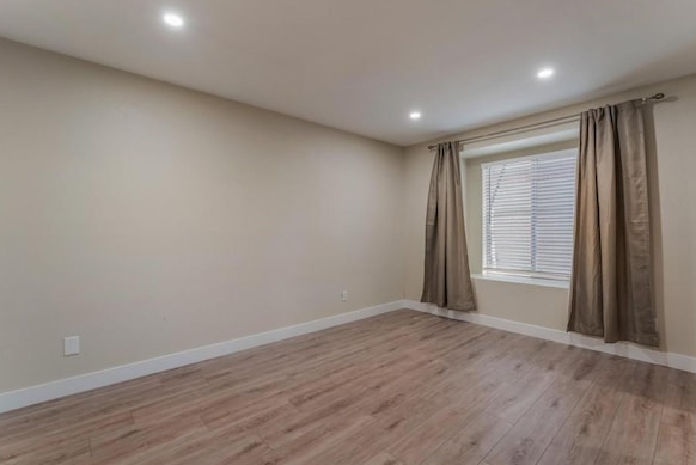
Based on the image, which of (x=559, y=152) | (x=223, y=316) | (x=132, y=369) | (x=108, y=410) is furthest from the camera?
(x=559, y=152)

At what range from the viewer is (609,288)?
2900 mm

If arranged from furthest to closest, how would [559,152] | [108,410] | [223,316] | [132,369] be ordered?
1. [559,152]
2. [223,316]
3. [132,369]
4. [108,410]

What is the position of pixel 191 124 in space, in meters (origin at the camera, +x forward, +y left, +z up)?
(2.97, 1.44, 0.99)

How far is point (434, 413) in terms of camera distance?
2.06 meters

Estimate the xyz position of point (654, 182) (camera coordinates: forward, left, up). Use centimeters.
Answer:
(283, -276, 45)

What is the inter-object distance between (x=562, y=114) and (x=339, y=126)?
2484 mm

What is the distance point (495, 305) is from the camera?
3.92 m

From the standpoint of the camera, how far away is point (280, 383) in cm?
251

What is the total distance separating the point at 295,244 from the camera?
12.2ft

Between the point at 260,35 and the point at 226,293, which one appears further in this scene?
the point at 226,293

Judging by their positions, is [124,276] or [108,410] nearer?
[108,410]

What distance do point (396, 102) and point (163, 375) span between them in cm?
332

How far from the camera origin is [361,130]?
13.9 ft

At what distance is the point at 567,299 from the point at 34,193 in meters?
4.79

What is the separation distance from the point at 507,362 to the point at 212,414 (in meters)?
2.49

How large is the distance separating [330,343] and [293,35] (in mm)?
2813

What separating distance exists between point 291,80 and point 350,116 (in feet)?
3.35

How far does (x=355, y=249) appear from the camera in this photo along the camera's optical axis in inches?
172

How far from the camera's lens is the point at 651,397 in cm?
221

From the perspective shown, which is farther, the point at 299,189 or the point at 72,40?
the point at 299,189

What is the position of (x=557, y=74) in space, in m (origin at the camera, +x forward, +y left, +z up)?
(2.69, -1.77, 1.33)

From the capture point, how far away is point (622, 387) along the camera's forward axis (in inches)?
92.8
